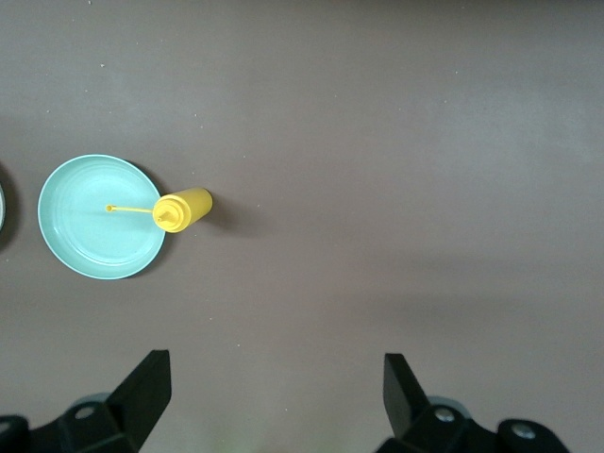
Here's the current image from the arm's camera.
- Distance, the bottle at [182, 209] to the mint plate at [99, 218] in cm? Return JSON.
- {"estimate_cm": 23.6}
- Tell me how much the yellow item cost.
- I can't tell its price from the photo.
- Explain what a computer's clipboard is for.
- A clipboard temporarily holds copied or cut data so that it can be pasted elsewhere.
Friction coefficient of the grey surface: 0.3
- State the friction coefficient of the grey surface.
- The friction coefficient of the grey surface is 0.3.
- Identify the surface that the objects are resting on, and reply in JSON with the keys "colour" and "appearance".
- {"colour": "grey", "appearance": "plain and smooth with small specks"}
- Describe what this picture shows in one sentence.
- A yellow squeeze bottle stands beside a mint-coloured plate on a plain grey surface, with the edge of another light object at the left and two black gripper fingers at the bottom.
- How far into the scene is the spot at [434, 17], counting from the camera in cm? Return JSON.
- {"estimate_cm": 55.0}
